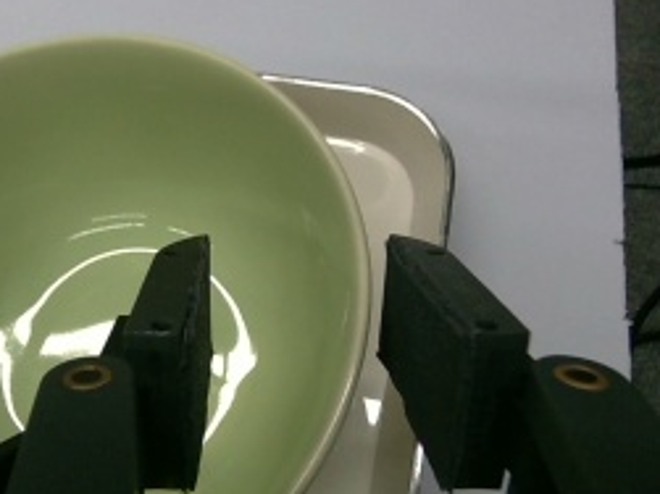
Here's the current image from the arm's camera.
Pixel (x=17, y=300) sits 6 in from the camera.
The white dish located at (x=398, y=169) lies at a distance from pixel (x=77, y=335) of about 4 in.
Along the camera's viewing axis, pixel (x=27, y=32) is 8 in out.
Measured in 3D, the distance from pixel (x=27, y=32) to pixel (x=190, y=172) is 5 in.
The camera sees pixel (x=190, y=172) at a depth of 6 in.
Of pixel (x=77, y=335) and the white dish located at (x=398, y=169), the lower depth value goes to pixel (x=77, y=335).
Pixel (x=461, y=445) has a depth from the camera of 3 in.
